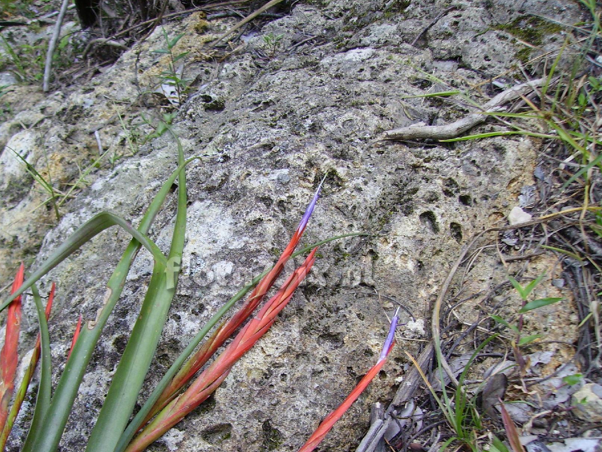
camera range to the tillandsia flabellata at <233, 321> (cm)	53
